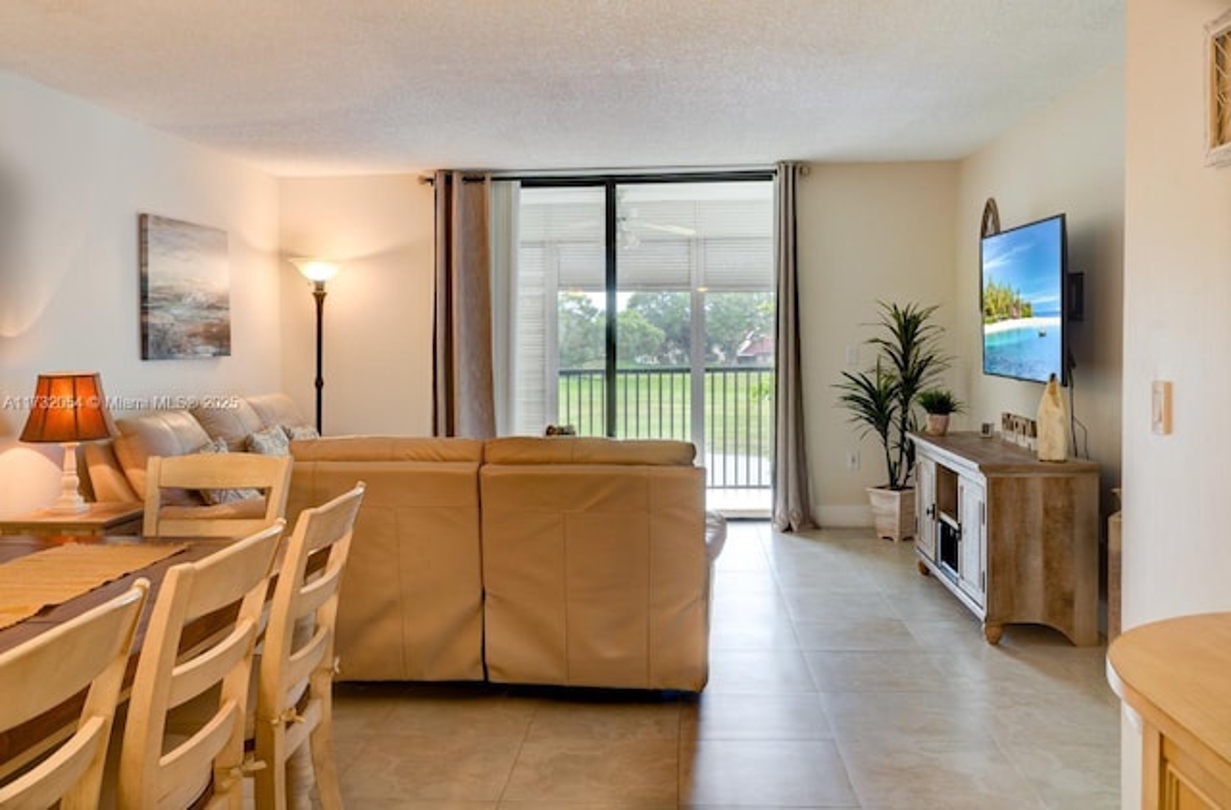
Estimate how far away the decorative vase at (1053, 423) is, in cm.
373.6
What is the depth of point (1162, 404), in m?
1.881
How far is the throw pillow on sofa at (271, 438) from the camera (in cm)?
492.6
